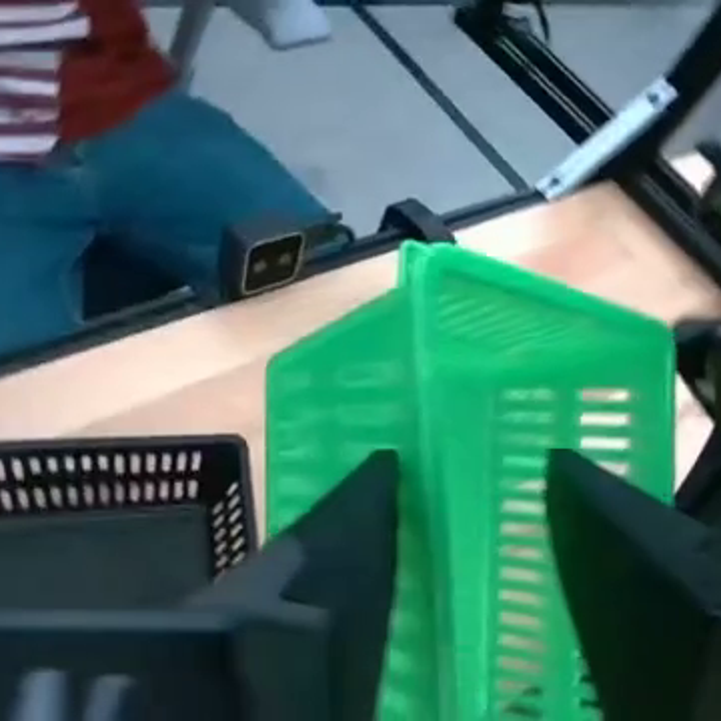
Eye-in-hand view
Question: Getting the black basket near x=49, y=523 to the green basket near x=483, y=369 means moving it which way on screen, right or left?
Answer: Right

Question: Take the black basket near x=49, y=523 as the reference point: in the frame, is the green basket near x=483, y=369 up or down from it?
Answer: Up

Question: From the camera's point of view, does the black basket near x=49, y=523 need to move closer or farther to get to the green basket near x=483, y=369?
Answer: Closer

